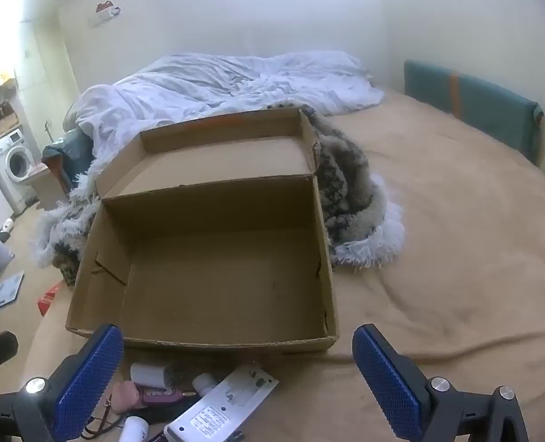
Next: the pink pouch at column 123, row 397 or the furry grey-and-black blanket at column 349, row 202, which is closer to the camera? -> pink pouch
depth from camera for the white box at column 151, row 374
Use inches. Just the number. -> 9.4
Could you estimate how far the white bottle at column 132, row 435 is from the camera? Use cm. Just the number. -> 17.9
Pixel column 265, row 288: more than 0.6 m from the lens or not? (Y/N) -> N
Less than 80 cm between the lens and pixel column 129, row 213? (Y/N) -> Y
